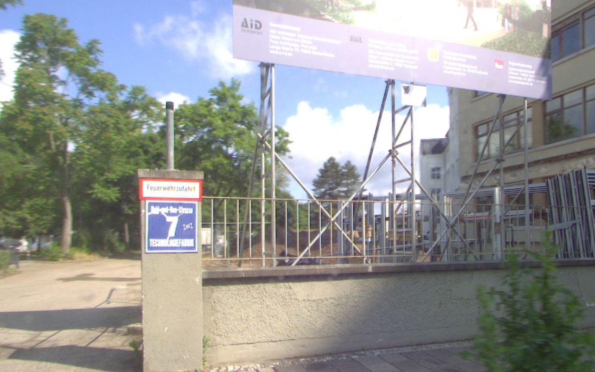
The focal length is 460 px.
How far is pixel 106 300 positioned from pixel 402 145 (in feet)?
28.0

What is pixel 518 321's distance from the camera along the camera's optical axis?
6106 mm

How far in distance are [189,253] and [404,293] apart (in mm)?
2670

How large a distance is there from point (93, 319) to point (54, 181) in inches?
950

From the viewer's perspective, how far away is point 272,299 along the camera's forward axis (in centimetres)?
518

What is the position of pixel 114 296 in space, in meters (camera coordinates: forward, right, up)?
(12.42, -4.88, -2.85)

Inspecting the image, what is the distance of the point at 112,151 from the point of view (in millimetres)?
32832

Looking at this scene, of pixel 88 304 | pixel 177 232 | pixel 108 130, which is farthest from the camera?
pixel 108 130

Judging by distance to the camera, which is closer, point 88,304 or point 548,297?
point 548,297

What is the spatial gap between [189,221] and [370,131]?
3577 millimetres

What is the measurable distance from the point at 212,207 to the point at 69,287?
11824 mm

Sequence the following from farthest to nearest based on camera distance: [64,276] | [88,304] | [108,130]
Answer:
[108,130] > [64,276] > [88,304]

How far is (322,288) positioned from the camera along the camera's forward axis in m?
5.36

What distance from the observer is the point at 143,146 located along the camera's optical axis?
4304cm

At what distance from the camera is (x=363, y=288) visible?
18.0 feet

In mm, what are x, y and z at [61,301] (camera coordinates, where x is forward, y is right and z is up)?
(11126, -5628, -2665)

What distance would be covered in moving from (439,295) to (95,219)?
38492mm

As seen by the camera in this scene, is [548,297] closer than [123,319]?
Yes

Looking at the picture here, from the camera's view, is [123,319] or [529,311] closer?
[529,311]

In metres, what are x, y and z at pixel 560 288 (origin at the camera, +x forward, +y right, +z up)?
(6.35, 3.77, -1.41)

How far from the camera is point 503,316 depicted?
19.8 ft

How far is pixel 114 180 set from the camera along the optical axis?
3024 centimetres

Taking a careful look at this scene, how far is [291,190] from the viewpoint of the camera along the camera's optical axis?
21.4ft
